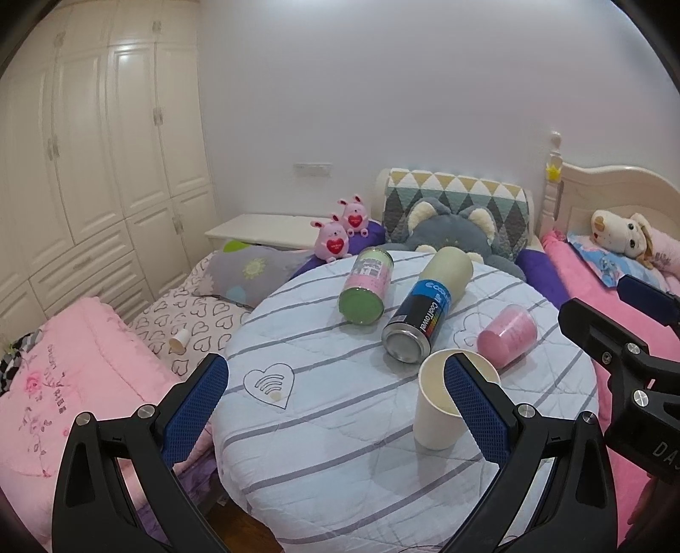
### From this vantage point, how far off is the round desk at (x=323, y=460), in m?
0.21

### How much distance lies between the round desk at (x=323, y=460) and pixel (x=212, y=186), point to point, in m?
2.09

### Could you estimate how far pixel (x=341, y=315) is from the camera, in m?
0.39

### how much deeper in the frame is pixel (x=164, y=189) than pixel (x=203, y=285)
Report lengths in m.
0.24

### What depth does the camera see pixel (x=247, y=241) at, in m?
1.37

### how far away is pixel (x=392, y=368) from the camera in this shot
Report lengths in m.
0.30

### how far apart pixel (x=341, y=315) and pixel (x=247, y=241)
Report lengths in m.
1.12

